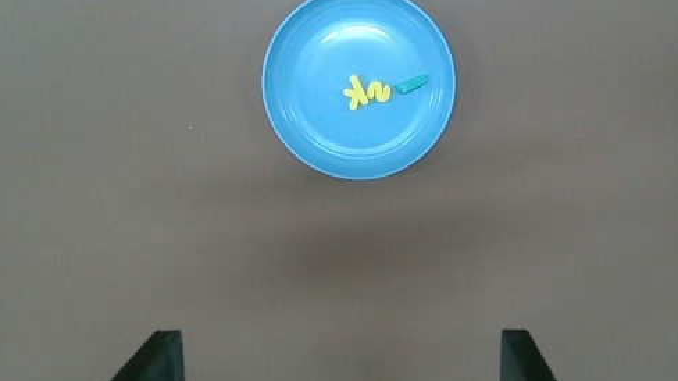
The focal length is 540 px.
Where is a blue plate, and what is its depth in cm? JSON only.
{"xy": [360, 66], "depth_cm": 56.4}
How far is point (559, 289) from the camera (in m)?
0.620
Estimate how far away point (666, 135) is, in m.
0.588
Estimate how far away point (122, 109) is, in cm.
57.5
